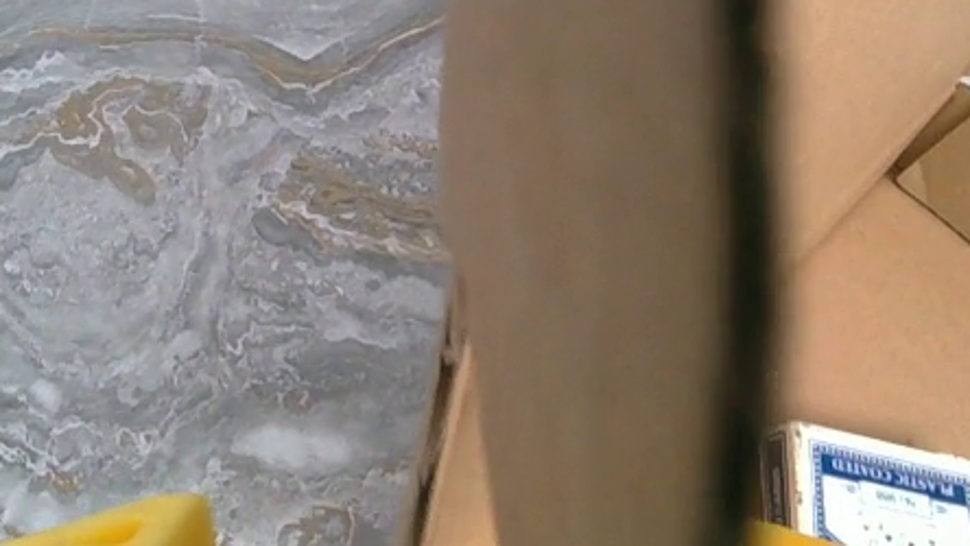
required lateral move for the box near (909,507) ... Right
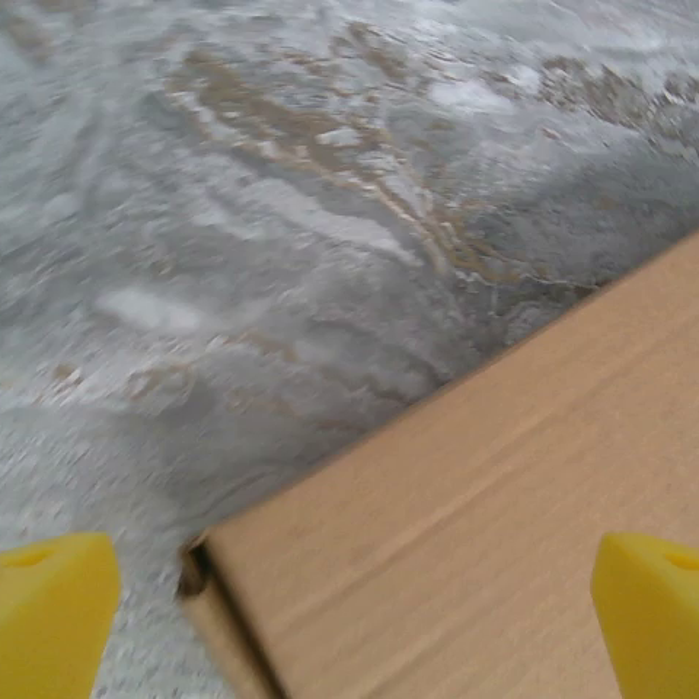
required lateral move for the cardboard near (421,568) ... Right
